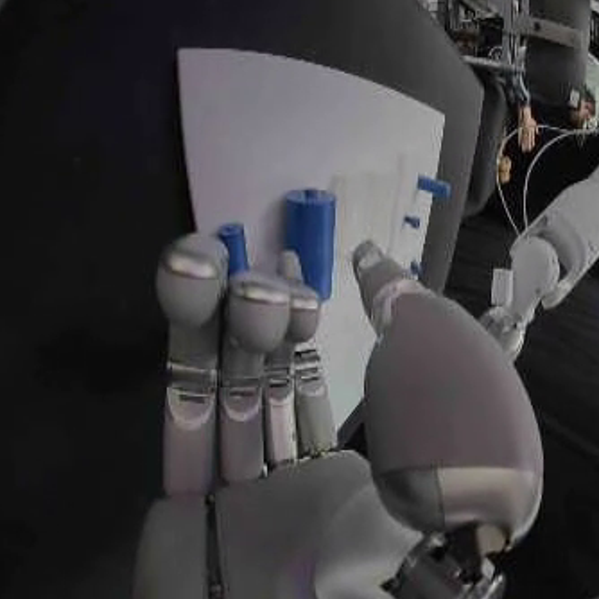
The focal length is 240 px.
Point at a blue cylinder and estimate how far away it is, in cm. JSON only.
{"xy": [309, 216], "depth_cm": 14.4}
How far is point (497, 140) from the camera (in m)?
1.05
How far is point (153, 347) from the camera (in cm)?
12.2
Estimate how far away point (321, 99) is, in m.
0.15
